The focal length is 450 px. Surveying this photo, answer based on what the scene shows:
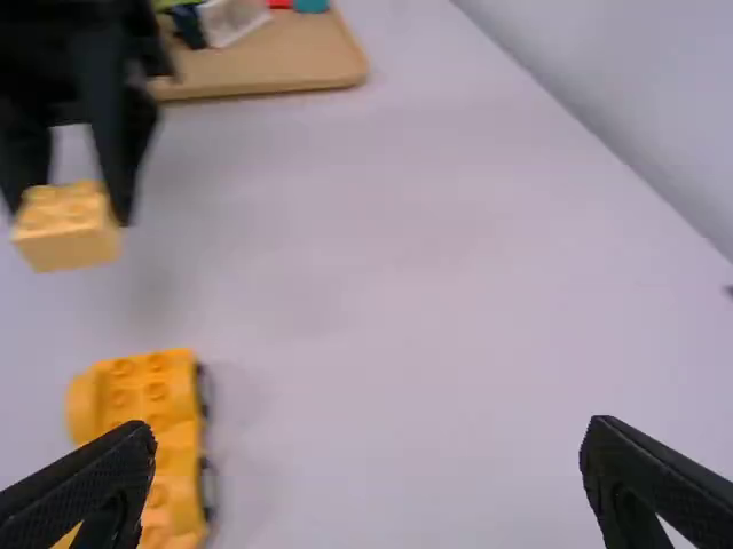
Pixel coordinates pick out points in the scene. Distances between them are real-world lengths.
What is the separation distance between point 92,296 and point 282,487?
0.540 ft

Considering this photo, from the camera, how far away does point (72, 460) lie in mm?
74

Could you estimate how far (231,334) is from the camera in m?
0.261

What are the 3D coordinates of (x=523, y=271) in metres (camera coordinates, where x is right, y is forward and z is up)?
(0.108, 0.312, 0.006)

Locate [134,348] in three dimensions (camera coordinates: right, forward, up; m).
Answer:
(-0.131, 0.251, -0.039)

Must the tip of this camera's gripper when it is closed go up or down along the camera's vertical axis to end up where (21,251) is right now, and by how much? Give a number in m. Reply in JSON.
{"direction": "up", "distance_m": 0.046}

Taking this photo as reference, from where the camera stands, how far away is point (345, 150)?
380 mm

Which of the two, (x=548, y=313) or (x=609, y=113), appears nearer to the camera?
(x=548, y=313)

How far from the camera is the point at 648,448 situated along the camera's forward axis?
0.244 ft

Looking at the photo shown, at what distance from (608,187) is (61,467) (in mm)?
416

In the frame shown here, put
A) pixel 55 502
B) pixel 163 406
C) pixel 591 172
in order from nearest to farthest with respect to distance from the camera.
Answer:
pixel 55 502 < pixel 163 406 < pixel 591 172

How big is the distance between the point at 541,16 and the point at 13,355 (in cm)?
57.3

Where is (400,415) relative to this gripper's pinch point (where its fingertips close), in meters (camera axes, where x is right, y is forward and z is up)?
(0.017, 0.145, -0.038)

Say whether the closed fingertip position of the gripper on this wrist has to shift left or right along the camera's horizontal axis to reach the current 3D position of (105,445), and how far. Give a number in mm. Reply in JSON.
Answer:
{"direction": "left", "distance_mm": 48}

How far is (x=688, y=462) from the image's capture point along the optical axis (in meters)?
0.070

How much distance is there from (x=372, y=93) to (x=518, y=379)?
0.315 m

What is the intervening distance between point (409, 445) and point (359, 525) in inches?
1.78

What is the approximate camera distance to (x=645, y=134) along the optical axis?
16.05 inches

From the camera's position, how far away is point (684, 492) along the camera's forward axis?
6.5 cm

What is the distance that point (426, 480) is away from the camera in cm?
22.0

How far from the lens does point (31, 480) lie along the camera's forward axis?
67mm

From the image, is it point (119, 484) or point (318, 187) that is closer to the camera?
point (119, 484)

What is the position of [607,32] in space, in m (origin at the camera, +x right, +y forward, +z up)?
(0.229, 0.424, 0.236)

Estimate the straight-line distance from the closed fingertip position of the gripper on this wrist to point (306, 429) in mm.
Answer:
146

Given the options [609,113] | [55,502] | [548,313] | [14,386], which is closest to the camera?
[55,502]

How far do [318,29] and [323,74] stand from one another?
107 mm

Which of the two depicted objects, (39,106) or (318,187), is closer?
(39,106)
